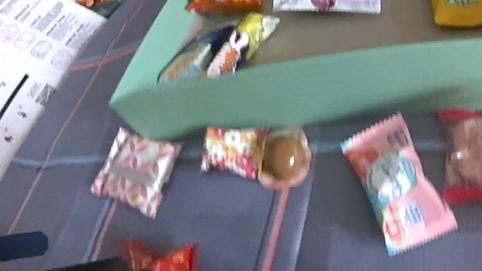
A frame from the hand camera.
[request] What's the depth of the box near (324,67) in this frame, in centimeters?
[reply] About 20.4 cm.
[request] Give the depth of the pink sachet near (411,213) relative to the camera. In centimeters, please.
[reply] About 18.8 cm.
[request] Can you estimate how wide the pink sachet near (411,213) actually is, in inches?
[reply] About 1.3 in.
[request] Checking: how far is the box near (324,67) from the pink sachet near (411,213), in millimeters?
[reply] About 93 mm.
